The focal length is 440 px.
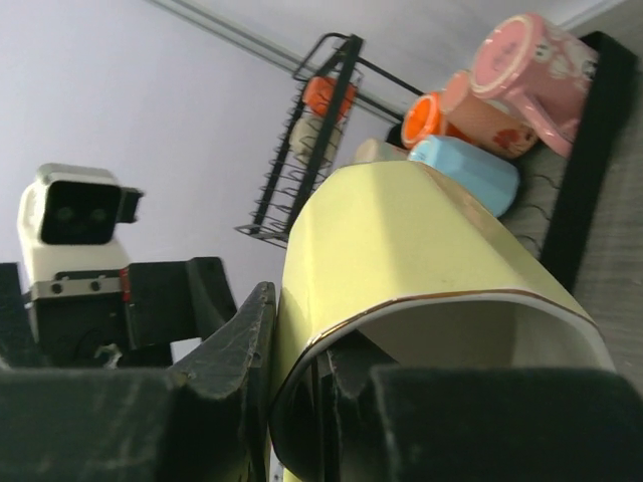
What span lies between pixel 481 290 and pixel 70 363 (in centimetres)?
21.4

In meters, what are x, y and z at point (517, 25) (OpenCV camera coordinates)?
(0.182, -0.200, 0.411)

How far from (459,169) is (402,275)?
0.425m

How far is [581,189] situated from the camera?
40.5cm

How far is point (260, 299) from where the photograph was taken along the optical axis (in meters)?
0.127

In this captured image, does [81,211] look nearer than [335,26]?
Yes

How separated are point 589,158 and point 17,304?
45.4 cm

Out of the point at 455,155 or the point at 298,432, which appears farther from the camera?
the point at 455,155

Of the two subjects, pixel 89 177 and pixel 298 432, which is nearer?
pixel 298 432

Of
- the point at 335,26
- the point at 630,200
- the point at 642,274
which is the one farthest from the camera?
the point at 335,26

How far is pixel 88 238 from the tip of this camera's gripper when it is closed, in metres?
0.166

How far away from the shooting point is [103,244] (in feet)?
0.850

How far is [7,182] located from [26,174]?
0.031m

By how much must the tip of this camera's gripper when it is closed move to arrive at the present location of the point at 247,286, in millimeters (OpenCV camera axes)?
(-134, 69, 690)

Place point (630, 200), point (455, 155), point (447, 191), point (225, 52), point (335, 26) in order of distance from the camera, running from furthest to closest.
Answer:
point (225, 52), point (335, 26), point (455, 155), point (630, 200), point (447, 191)

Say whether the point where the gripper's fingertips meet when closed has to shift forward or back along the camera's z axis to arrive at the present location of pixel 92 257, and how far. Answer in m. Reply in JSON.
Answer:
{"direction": "forward", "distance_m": 0.101}

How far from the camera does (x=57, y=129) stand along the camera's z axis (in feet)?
2.367

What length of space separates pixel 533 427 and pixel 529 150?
1.907 ft

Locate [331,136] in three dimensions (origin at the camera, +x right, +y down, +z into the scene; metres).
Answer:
(0.011, -0.124, 0.518)

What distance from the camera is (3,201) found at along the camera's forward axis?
2.263 ft

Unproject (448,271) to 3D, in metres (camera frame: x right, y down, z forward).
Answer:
(0.027, 0.007, 0.095)

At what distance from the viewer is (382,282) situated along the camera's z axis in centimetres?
9.3

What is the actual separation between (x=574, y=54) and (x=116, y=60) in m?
0.709

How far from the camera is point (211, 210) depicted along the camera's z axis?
0.817 meters

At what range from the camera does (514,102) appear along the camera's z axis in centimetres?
41.3

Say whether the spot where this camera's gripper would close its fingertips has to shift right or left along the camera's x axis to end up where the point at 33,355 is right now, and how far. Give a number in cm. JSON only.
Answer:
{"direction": "left", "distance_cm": 11.4}

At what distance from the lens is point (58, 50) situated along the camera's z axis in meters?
0.724
